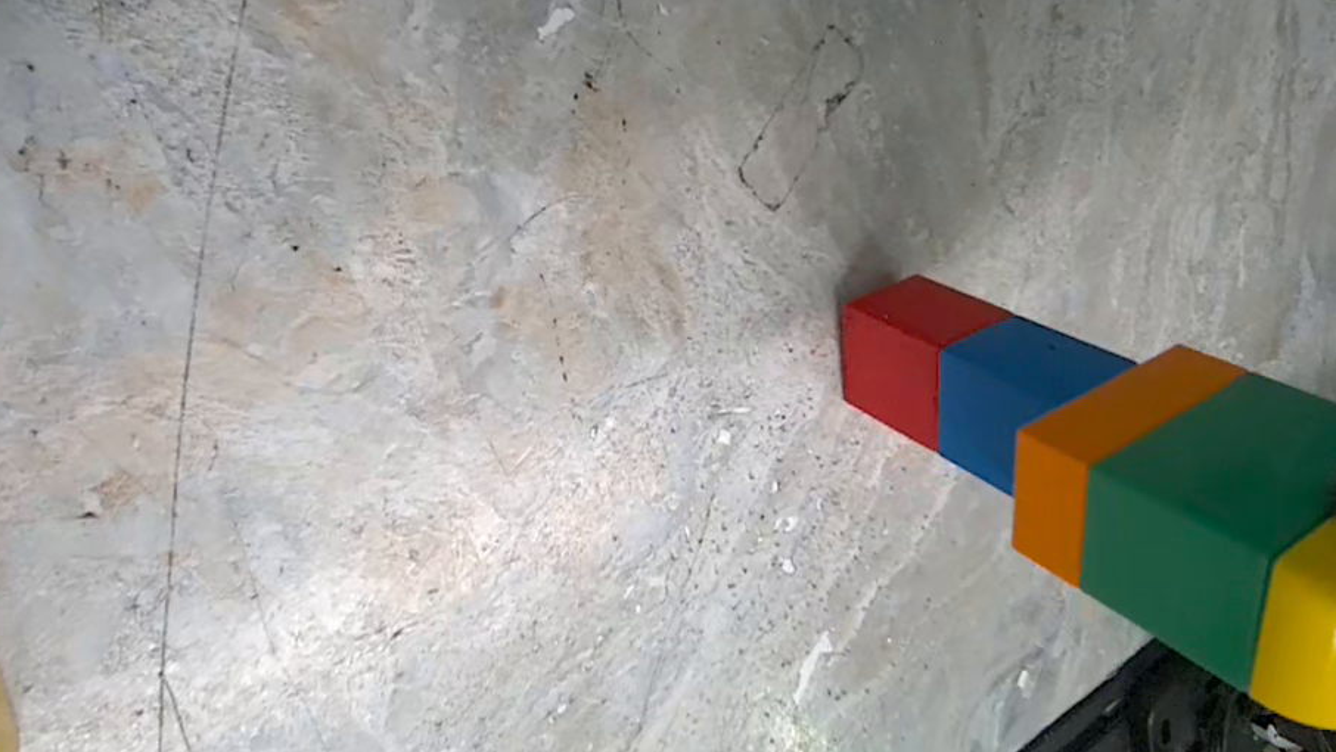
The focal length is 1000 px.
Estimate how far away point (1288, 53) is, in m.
0.425
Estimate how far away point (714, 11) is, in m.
0.276
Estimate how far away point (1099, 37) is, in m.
0.361
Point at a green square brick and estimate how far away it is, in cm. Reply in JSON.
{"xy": [1209, 494], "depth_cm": 20.7}
